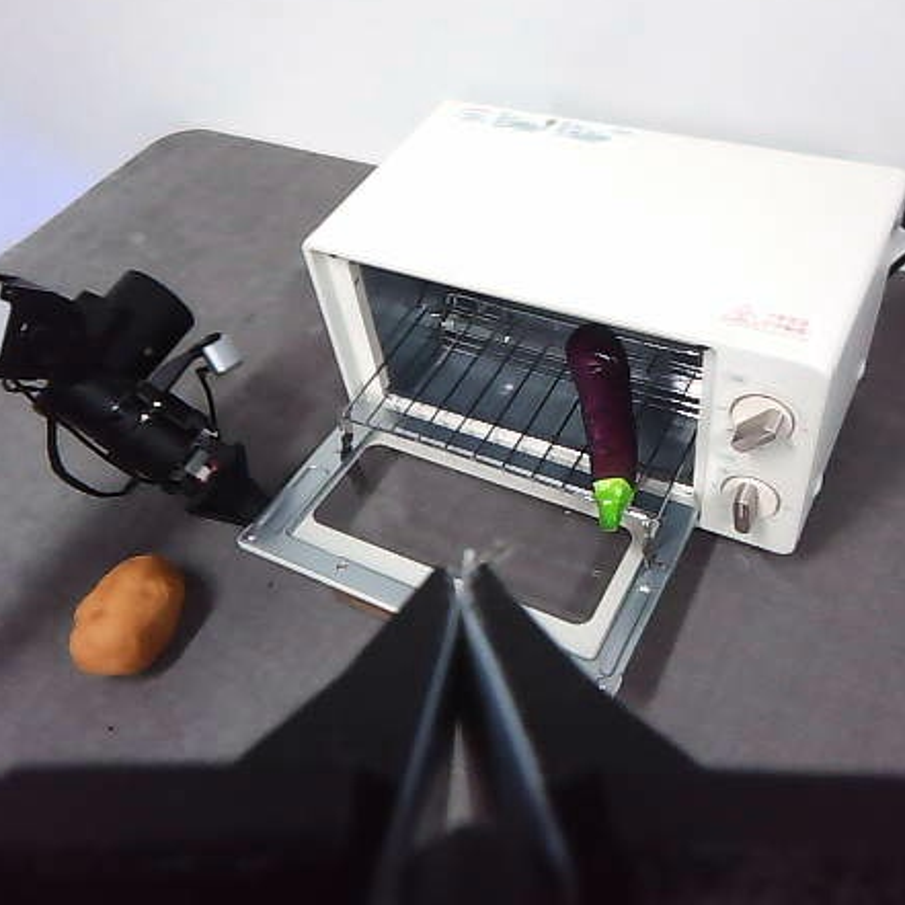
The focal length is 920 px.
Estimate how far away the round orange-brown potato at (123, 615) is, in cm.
62.7
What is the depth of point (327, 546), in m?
0.66
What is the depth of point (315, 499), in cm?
69.7
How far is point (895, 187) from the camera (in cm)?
61.3
